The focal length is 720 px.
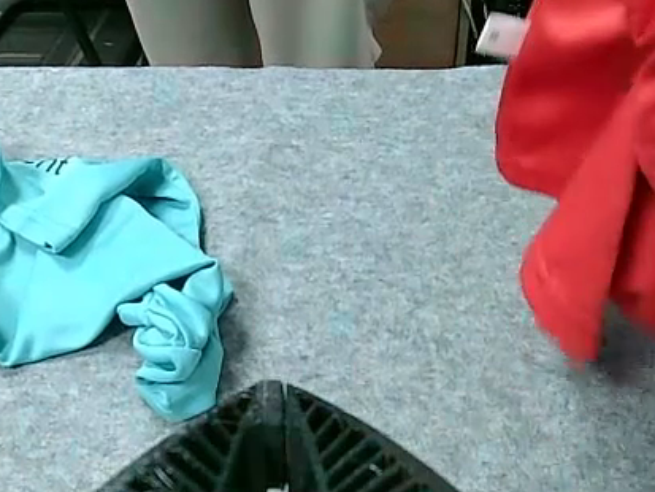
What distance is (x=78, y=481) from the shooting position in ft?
1.14

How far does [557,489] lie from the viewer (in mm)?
329

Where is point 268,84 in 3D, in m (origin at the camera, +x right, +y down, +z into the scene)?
(-0.047, -0.128, 0.579)

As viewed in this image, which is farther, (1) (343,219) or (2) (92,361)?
(1) (343,219)

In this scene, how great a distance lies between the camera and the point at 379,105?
0.55 meters

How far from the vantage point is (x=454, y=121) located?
20.80 inches

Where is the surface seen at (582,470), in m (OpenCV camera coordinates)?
(0.119, 0.104, 0.334)

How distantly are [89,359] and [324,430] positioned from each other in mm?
309

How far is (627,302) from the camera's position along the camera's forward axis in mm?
277

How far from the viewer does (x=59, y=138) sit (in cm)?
54.5

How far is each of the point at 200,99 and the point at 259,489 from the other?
0.48 meters

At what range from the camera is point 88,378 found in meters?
0.39

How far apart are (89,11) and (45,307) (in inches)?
66.27

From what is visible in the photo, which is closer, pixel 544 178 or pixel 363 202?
pixel 544 178

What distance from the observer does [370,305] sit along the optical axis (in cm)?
41.3

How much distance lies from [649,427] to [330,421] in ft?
0.91

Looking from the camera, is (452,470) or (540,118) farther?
(452,470)
